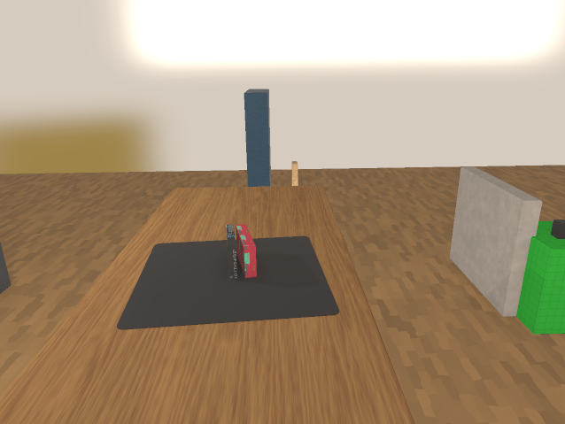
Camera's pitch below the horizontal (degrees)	19
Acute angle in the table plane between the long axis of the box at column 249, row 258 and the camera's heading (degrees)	13
